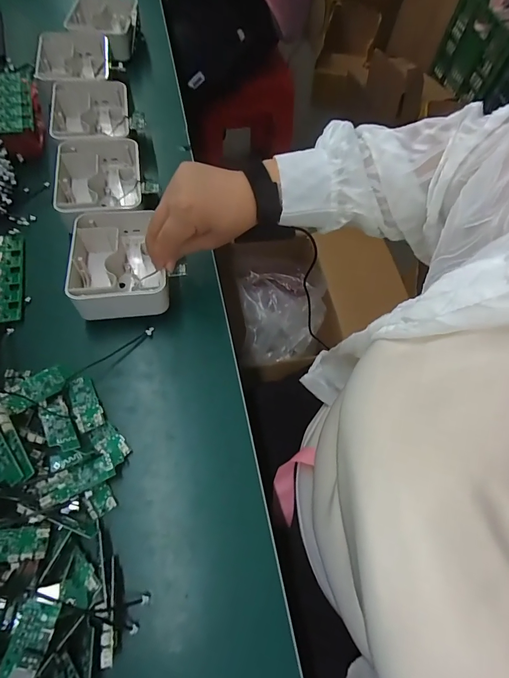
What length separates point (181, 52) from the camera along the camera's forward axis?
0.971 metres

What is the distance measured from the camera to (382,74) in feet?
4.682

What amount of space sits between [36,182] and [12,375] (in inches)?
11.05

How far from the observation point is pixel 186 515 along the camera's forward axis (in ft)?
1.086

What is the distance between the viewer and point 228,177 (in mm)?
355

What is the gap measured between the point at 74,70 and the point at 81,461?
565mm

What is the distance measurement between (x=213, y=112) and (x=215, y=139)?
0.114 metres

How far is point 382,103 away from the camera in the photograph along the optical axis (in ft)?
5.303

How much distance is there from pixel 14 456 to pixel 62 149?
1.226ft

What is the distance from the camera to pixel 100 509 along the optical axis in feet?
1.043

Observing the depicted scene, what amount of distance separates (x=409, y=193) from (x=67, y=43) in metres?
0.604

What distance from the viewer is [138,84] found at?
23.13 inches

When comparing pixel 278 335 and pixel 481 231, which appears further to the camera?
pixel 278 335

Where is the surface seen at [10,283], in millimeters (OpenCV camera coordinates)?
(-276, -63, 402)

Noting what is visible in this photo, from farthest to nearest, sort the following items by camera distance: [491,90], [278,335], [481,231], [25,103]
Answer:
[491,90] > [278,335] > [25,103] > [481,231]

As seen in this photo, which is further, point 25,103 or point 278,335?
point 278,335

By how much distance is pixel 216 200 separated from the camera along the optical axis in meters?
0.338

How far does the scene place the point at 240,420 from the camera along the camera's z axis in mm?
372

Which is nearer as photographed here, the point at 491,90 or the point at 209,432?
the point at 209,432

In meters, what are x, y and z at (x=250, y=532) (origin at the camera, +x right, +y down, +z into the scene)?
(-0.004, 0.179, 0.330)

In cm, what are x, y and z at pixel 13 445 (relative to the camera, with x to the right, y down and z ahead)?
(-20.6, 9.1, 30.4)

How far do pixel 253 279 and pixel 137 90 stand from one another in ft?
1.585

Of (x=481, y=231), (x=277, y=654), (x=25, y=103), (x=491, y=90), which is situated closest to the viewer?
(x=481, y=231)
